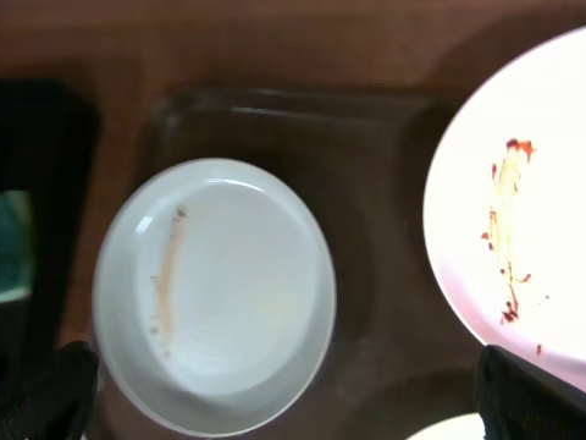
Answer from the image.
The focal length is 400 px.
Q: Where's the streaked round white plate located at (x=215, y=307) relative to the claw, left or right? Tell me briefly.
A: Pretty sure it's left.
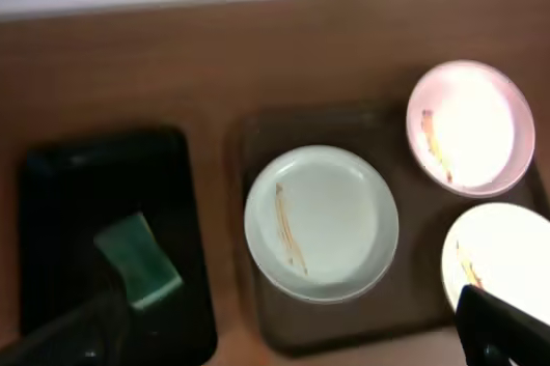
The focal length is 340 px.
Q: Where's the plates located at (x=322, y=220) relative to the claw, left or right? Tell me briefly.
A: Pretty sure it's right.
